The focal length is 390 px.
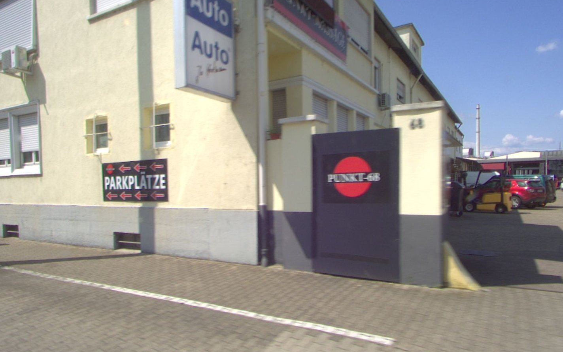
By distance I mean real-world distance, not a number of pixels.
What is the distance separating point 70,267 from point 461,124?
1690 inches

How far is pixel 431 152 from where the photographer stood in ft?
16.9

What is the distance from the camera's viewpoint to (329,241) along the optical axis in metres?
5.74

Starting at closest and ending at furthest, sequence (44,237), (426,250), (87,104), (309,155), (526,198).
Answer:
1. (426,250)
2. (309,155)
3. (87,104)
4. (44,237)
5. (526,198)

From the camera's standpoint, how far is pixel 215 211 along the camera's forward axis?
22.3 feet

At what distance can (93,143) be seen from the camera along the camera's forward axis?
28.8 ft

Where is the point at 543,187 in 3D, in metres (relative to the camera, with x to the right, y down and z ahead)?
(14.80, 0.66, 22.83)

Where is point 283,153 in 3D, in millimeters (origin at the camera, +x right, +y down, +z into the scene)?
(31, -337, 6210)

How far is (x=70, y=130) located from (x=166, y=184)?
10.9ft

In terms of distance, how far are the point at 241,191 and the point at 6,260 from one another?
4890 mm

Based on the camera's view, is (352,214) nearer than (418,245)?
No

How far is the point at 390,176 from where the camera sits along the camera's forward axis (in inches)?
208

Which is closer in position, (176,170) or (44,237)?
(176,170)

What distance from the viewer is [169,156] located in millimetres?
7428

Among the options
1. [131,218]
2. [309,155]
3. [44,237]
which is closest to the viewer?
[309,155]

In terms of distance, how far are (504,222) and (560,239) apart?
4.73 metres

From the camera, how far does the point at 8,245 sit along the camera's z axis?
8955mm

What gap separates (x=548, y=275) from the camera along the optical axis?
19.7 feet

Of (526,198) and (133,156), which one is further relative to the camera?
(526,198)

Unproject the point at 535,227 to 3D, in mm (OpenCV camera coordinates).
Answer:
(8486, 1660, 13462)

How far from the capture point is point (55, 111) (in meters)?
9.21

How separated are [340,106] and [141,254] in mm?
6074

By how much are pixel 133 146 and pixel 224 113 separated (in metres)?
2.40
